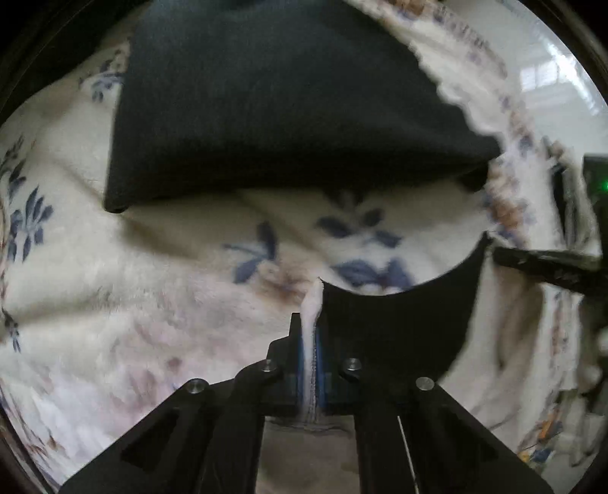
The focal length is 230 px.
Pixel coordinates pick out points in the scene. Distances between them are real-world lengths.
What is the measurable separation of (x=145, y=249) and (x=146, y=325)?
49mm

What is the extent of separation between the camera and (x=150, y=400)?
0.11m

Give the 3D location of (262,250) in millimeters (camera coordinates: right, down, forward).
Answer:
(-27, -5, 144)

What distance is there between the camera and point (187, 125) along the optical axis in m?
0.09

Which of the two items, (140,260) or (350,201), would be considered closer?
(140,260)

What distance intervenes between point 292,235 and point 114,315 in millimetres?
135

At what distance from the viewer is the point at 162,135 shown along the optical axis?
8.9cm

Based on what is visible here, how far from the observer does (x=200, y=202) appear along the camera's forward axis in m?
0.14

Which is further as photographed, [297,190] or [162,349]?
[297,190]

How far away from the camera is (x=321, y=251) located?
15.2 cm

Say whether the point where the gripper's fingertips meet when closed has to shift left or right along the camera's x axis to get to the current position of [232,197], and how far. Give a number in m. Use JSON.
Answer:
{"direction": "left", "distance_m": 0.048}

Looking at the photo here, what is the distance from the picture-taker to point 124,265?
0.12 metres

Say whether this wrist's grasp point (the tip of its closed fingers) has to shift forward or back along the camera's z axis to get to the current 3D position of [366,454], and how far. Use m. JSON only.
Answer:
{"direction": "back", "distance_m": 0.089}

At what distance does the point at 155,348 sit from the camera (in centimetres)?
11.8

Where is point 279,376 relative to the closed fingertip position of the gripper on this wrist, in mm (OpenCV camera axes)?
(-9, 7, -56)

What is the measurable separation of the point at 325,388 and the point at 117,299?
0.14m

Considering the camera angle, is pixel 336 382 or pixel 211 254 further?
pixel 211 254

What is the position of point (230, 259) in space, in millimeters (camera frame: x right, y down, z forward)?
(-46, 1, 139)

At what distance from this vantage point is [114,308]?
0.11 meters

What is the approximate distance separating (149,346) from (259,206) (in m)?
0.12

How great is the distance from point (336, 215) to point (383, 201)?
0.143ft

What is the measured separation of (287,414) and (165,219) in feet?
0.44

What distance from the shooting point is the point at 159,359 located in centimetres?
11.7

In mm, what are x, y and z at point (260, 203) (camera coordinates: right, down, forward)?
(-30, -35, 148)

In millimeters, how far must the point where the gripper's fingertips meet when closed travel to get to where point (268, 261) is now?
42
